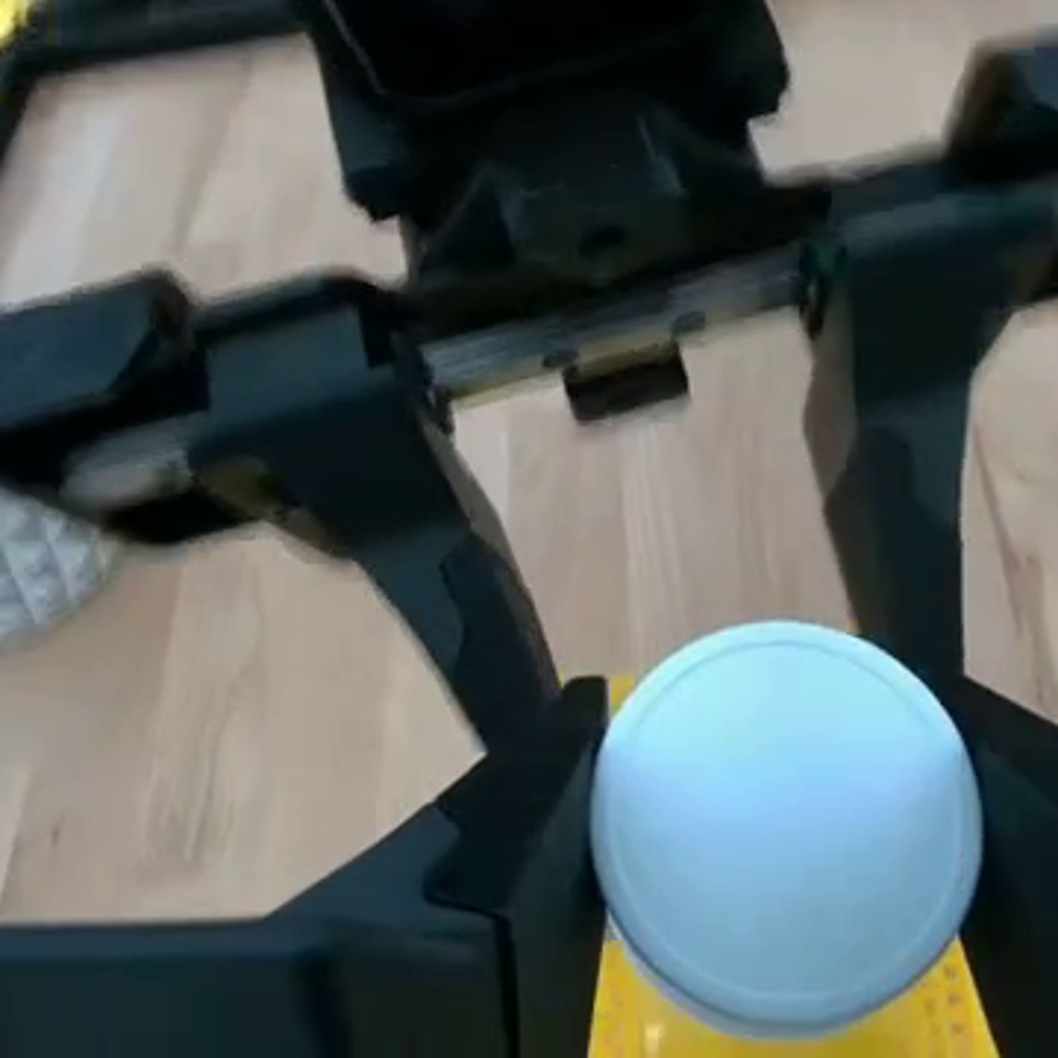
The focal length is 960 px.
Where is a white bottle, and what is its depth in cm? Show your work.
Position in the image: (786, 792)
Edges: (592, 830), (980, 830)
Size in pixels = 980 - 592 = 388 px
Actual size ≈ 3.4 cm
Depth = focal length × actual size / size in pixels = 960 × 3.4 / 388 = 8.4 cm
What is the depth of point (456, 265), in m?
0.127
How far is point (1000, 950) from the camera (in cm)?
8.2
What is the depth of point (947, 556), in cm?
12.0
